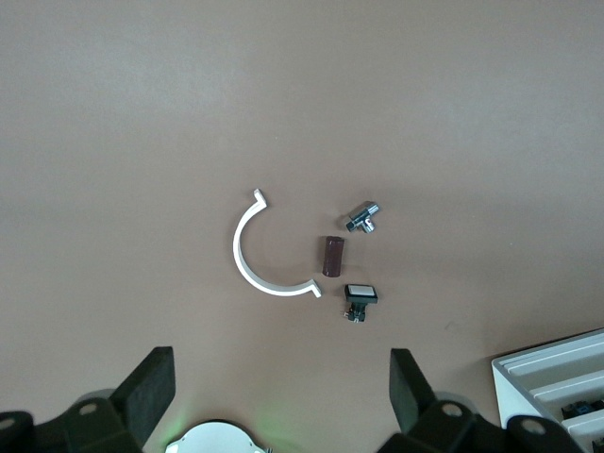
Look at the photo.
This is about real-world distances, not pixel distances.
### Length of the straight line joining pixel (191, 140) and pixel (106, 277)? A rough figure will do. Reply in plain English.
Straight-line distance, pixel (191, 140) to pixel (106, 277): 27 cm.

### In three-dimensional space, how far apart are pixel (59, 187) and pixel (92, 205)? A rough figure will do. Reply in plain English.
The vector from pixel (59, 187) to pixel (92, 205) has a length of 5 cm.

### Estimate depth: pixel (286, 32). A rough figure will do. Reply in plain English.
The distance from the camera to pixel (286, 32) is 51 cm.

